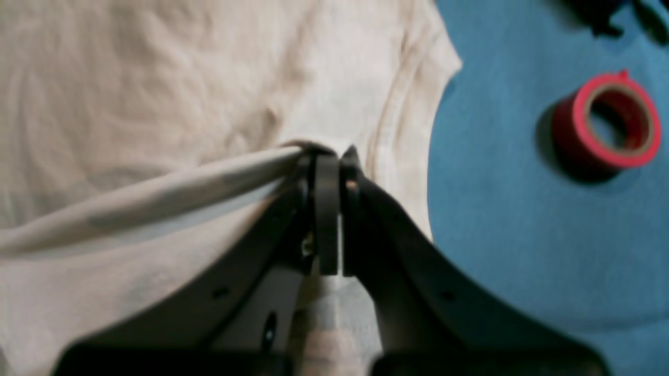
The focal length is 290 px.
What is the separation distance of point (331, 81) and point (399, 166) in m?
0.057

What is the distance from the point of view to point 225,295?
0.191 ft

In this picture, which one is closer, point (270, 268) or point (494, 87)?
point (270, 268)

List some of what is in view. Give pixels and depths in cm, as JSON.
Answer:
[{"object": "red tape roll", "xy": [606, 122], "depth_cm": 14.9}]

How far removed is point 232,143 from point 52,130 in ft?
0.349

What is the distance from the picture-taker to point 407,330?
6.5 cm

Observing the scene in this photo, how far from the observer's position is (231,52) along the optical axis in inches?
6.33

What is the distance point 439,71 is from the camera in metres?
0.150

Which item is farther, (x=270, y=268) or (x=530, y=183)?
(x=530, y=183)

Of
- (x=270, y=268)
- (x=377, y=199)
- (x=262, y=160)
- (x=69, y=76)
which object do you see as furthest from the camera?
(x=69, y=76)

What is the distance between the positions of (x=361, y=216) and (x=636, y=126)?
0.519 feet

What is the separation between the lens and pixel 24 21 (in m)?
0.173

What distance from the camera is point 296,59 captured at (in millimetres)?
158

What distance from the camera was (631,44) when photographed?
0.157 meters

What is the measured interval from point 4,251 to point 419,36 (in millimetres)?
232

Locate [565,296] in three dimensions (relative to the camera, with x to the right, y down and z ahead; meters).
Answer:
(0.110, 0.052, 0.136)

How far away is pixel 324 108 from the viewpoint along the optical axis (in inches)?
5.82

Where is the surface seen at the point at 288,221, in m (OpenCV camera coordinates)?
(-0.013, 0.009, 0.081)
